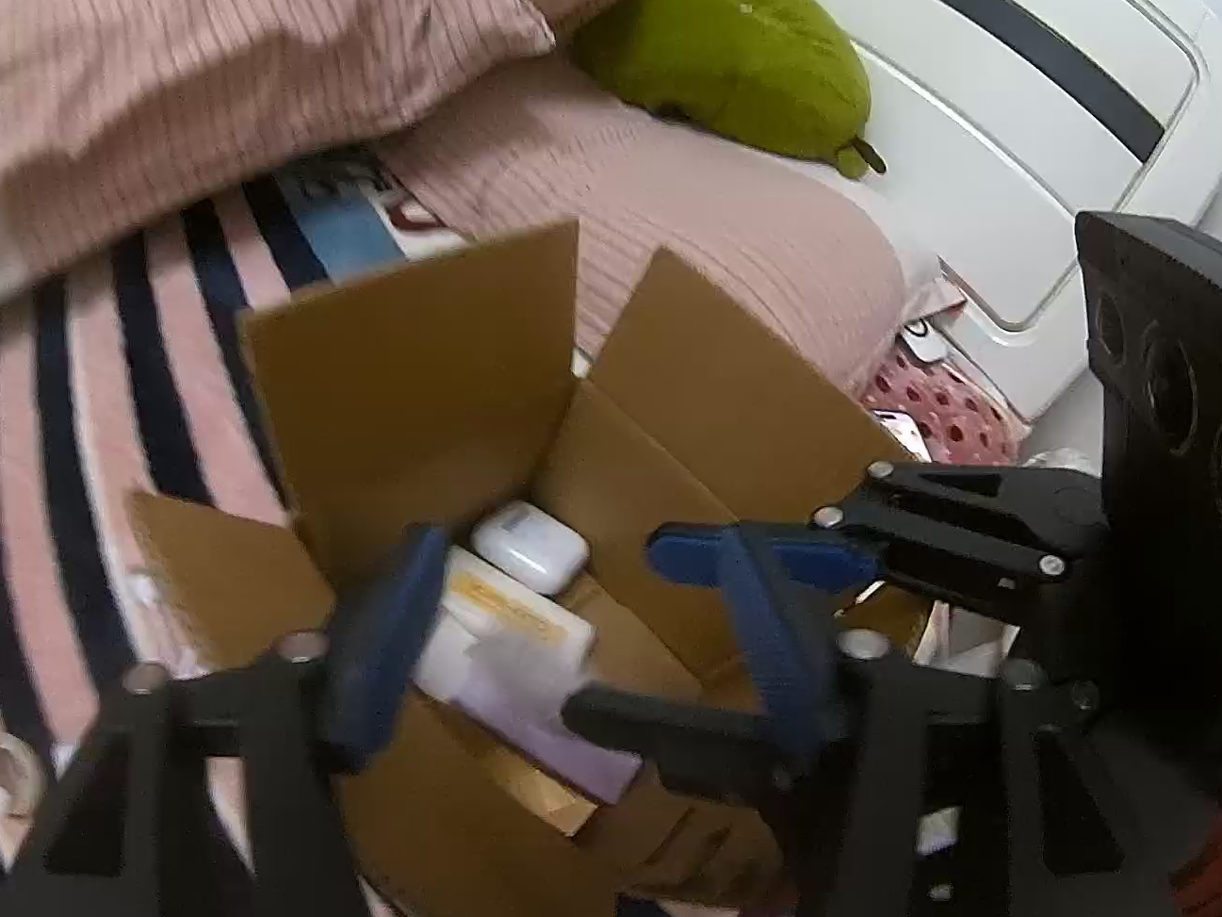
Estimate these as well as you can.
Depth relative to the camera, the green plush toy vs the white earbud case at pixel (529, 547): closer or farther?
farther
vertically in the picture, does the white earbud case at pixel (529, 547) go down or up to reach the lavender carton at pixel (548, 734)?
down
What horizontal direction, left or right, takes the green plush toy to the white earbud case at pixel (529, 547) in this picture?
left
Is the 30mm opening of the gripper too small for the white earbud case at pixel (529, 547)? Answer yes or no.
yes
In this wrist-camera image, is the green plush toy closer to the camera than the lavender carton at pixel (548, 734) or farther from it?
farther
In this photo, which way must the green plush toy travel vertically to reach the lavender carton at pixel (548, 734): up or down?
down
